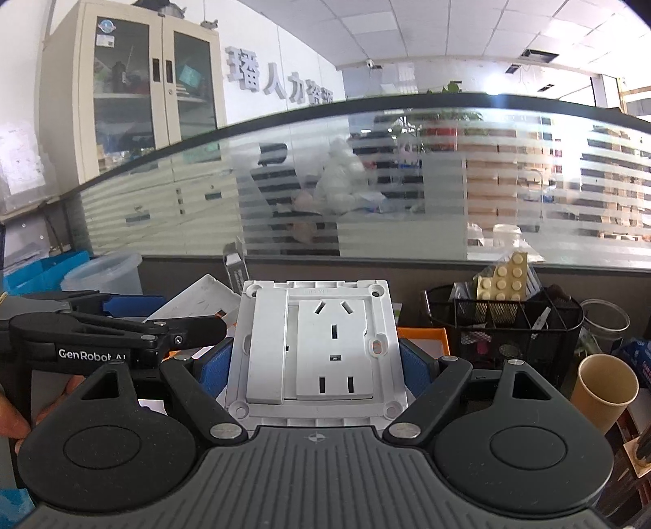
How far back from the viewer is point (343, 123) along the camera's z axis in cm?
35.7

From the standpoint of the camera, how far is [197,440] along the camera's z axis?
0.06 m

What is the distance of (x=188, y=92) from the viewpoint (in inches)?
43.02

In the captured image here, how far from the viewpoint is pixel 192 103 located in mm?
1130

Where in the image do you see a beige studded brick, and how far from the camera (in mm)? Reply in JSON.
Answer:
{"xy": [505, 281], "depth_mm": 325}

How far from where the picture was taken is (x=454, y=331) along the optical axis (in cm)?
29.7

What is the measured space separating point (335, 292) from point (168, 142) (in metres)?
1.17

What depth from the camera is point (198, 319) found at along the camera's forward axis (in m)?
0.17

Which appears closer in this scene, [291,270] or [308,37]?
[291,270]

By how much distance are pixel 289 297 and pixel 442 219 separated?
0.942ft

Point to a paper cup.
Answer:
(602,391)

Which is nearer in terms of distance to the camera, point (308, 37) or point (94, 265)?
point (94, 265)

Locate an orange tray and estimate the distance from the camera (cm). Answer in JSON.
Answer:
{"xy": [423, 336], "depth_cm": 28.2}

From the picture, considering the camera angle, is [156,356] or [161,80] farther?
[161,80]

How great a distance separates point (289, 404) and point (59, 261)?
749 millimetres

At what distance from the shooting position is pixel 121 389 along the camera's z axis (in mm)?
64

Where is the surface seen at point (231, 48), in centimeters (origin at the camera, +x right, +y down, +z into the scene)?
(-62.4, -167.0, 178.2)

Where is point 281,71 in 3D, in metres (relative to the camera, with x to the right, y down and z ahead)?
(-0.320, -1.967, 2.542)

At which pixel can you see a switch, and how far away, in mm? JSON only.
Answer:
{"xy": [322, 334], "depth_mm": 124}

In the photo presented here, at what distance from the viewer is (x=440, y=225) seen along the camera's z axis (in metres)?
0.36

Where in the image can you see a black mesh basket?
[505, 326]

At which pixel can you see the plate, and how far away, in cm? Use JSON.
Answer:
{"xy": [199, 297], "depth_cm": 23.9}

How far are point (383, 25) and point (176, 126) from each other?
2.97 metres
